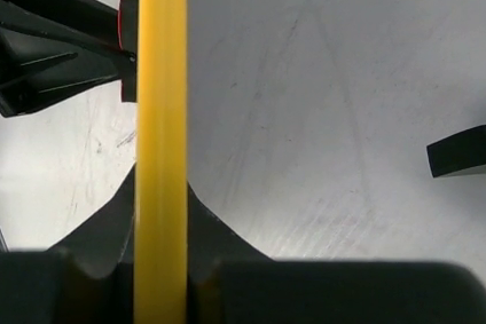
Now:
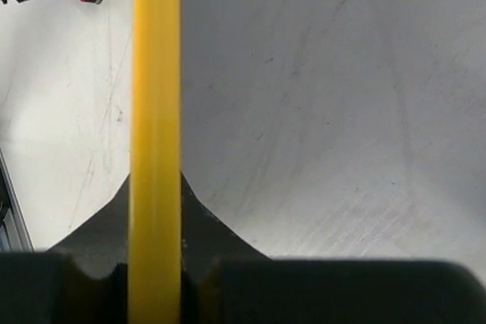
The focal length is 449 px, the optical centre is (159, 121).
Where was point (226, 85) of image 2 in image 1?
[196, 111]
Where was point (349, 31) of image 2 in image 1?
[301, 54]
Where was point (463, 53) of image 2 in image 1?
[400, 68]
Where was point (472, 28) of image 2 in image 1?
[405, 45]
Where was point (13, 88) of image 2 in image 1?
out of view
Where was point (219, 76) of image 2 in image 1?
[189, 103]
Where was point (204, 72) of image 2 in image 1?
hidden
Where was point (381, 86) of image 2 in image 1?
[333, 102]
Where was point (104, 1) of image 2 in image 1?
hidden
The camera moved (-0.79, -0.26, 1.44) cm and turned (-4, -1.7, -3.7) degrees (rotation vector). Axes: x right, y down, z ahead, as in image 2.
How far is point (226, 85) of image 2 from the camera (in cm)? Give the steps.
Same point in image 1: (196, 111)
Lens distortion: small
Corrected for the turn = (196, 111) rotated by (4, 1.7, 3.7) degrees = (211, 82)
Disparity in x = 211 − 226 = -15 px
Pixels from centre = 211 − 159 = 52 px
Depth = (focal length × move right − pixels from centre × move ahead) ÷ disparity = (449 × (-0.79) − 52 × 1.44) ÷ (-15) = (-354.71 − 74.88) ÷ (-15) = -429.59 ÷ (-15) = 28.6 cm
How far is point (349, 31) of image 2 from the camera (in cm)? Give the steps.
Same point in image 1: (301, 54)
Lens distortion: small
Corrected for the turn = (301, 54) rotated by (4, 1.7, 3.7) degrees = (323, 31)
Disparity in x = 323 − 349 = -26 px
Pixels from centre = 323 − 159 = 164 px
Depth = (focal length × move right − pixels from centre × move ahead) ÷ disparity = (449 × (-0.79) − 164 × 1.44) ÷ (-26) = (-354.71 − 236.16) ÷ (-26) = -590.87 ÷ (-26) = 22.7 cm
